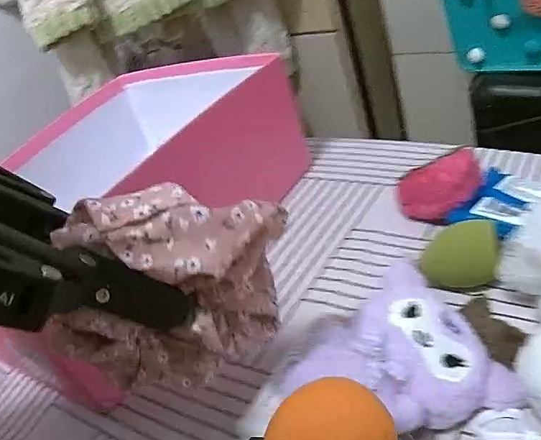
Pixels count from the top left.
distance camera the spot at pixel 288,31
Answer in meters. Digits only.
1.364
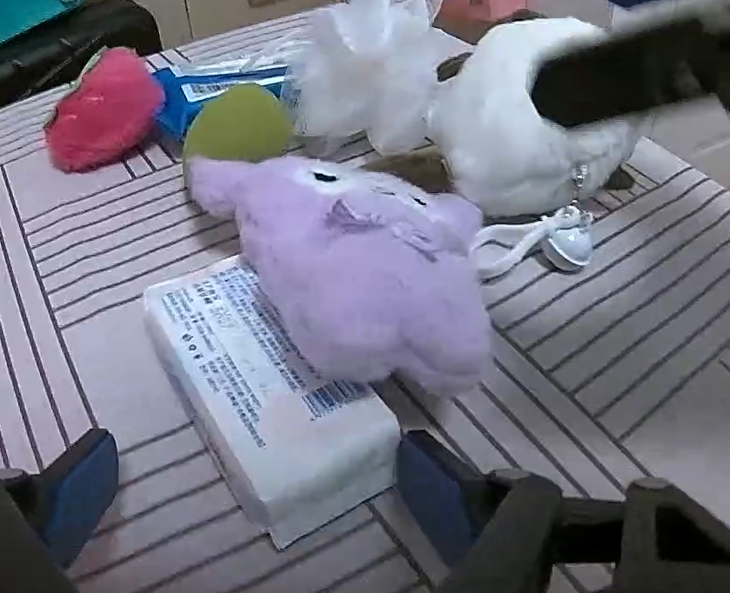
distance camera the spot at pixel 632,296
Answer in meters. Digits only.
0.224
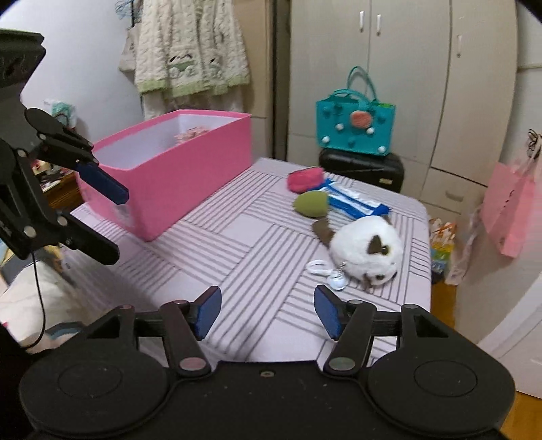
distance camera the spot at pixel 279,215
Answer in meters. Digits only.
0.378
